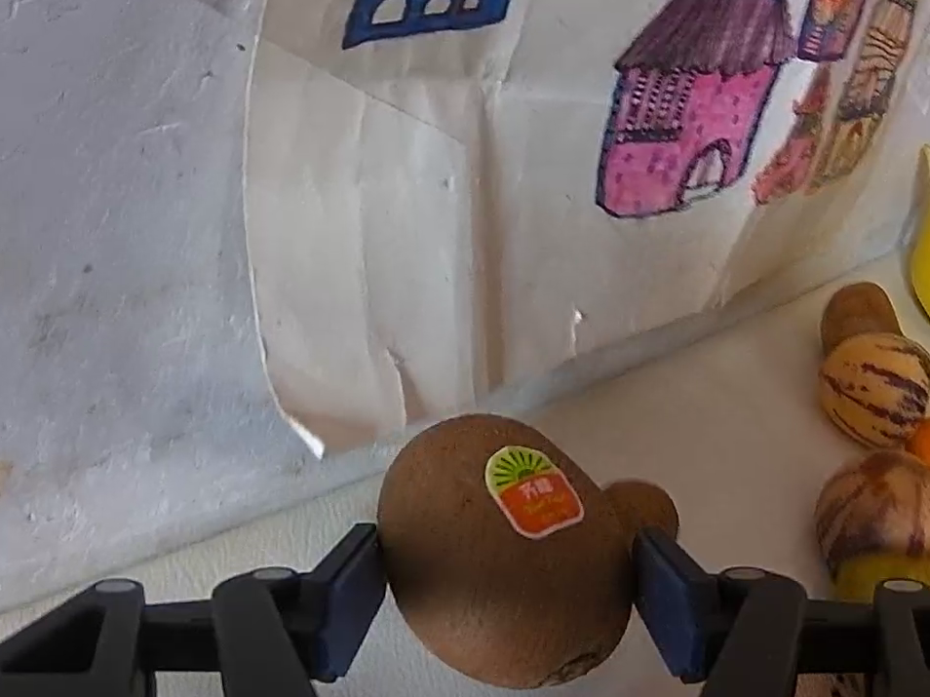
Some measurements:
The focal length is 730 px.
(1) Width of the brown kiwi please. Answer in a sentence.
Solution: The true width of the brown kiwi is 5.6 cm.
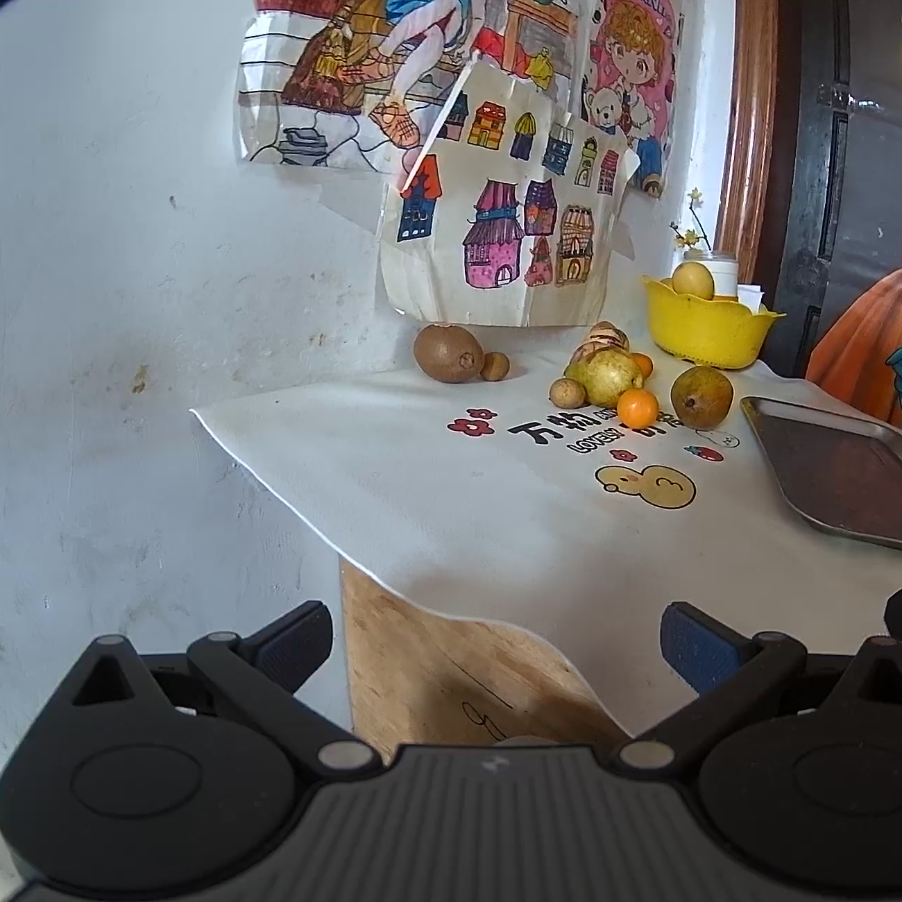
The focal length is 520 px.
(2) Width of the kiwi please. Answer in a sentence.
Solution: The true width of the kiwi is 6.0 cm.
